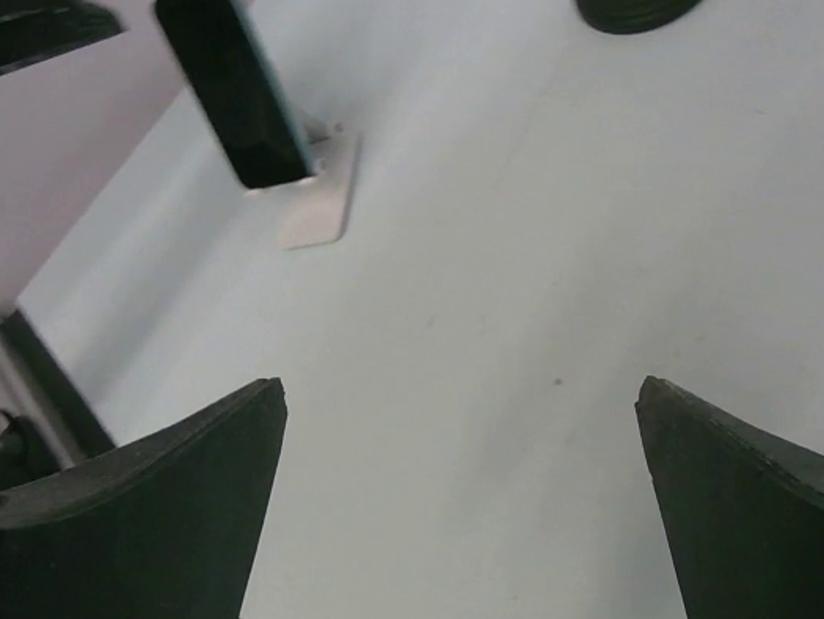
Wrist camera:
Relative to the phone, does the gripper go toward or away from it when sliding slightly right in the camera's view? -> away from
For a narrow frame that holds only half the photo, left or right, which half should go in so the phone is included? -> left
